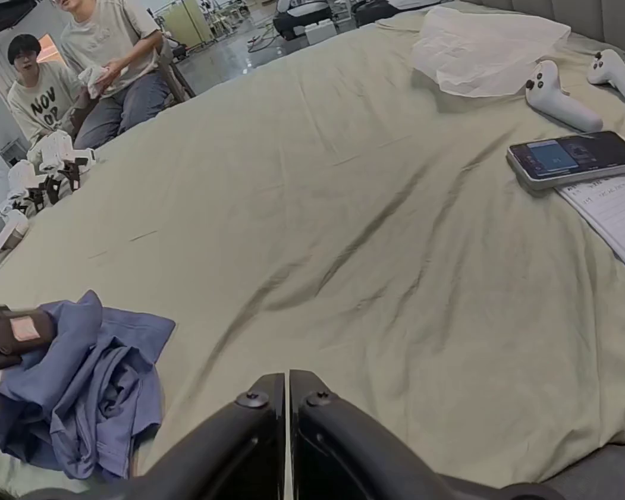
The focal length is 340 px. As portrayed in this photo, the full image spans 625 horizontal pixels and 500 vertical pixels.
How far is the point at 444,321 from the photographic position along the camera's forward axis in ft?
0.75

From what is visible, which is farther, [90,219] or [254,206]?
[90,219]

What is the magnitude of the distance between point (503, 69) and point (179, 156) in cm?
59.7

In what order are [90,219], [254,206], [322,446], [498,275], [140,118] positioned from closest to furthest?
[322,446] < [498,275] < [254,206] < [90,219] < [140,118]

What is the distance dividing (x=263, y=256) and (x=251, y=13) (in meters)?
6.65

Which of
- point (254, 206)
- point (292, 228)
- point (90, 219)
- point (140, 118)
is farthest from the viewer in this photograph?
point (140, 118)

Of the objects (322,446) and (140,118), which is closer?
(322,446)

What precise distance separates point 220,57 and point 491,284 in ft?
17.32

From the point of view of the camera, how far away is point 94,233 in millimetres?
532

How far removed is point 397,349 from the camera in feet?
0.75

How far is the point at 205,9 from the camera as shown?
17.128 ft

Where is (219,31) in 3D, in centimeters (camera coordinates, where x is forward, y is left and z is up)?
(537.1, 172.2, 413.8)

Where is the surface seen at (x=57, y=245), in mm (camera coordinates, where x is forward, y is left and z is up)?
(569, 524, 2)

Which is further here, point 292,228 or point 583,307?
point 292,228

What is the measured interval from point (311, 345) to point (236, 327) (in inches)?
2.91

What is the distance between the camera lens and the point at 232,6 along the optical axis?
5212 mm

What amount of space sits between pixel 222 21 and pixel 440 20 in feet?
21.45

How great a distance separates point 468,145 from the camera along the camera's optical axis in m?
0.35

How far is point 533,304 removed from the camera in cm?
21.1

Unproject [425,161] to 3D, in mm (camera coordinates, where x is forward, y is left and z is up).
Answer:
(361, -129, 98)

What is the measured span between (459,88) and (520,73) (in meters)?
0.10

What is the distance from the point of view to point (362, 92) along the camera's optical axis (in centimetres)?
54.3

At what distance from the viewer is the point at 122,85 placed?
4.368 ft
